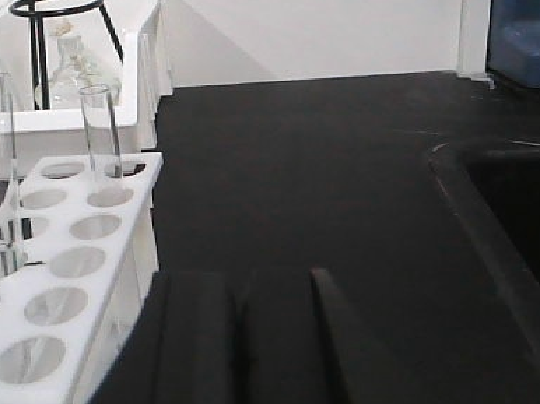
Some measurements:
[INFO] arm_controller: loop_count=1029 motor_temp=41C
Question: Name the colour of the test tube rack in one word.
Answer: White

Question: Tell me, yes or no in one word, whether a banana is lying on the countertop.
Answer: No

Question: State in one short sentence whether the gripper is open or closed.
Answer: The gripper looks slightly open.

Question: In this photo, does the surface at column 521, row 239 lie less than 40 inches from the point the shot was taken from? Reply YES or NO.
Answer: YES

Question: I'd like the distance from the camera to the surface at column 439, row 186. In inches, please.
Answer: 21.1

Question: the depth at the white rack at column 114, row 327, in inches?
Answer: 11.0

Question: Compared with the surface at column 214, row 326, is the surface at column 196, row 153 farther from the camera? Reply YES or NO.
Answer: YES

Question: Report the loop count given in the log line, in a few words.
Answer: 1029 loops

